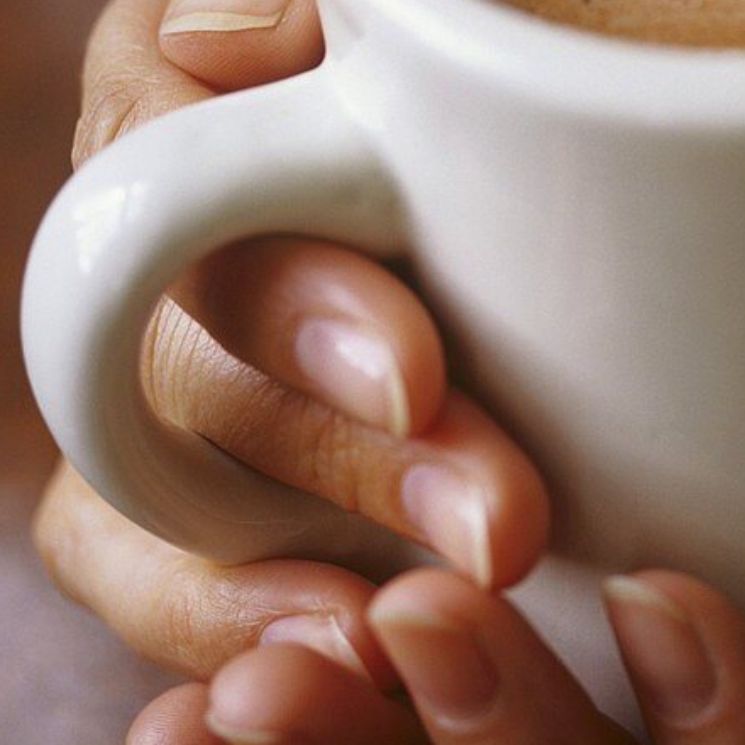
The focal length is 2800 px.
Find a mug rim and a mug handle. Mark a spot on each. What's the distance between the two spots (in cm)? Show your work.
Mug rim: pixel (737, 75), depth ≈ 25.9 cm
Mug handle: pixel (146, 251), depth ≈ 27.5 cm
Offset in the image plane ≈ 6.0 cm
Depth offset = 27.5 − 25.9 = 1.6 cm
Distance = √(offset in the image plane² + depth offset²) = √(6.0² + 1.6²) = 6.2 cm
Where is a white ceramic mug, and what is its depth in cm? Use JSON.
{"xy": [693, 204], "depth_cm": 26.2}
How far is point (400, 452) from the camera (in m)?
0.294
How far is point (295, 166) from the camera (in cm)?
28.0
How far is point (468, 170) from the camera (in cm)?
27.3
